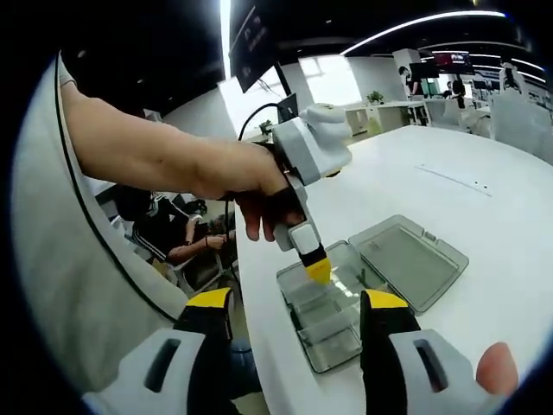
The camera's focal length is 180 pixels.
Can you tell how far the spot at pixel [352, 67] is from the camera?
12 feet
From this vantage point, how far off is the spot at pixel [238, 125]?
13 feet
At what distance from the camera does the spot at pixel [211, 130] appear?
12 feet
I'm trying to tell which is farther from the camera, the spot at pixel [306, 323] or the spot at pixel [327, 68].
the spot at pixel [327, 68]
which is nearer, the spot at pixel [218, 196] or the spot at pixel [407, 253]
the spot at pixel [218, 196]
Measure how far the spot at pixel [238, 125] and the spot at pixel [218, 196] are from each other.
14 feet
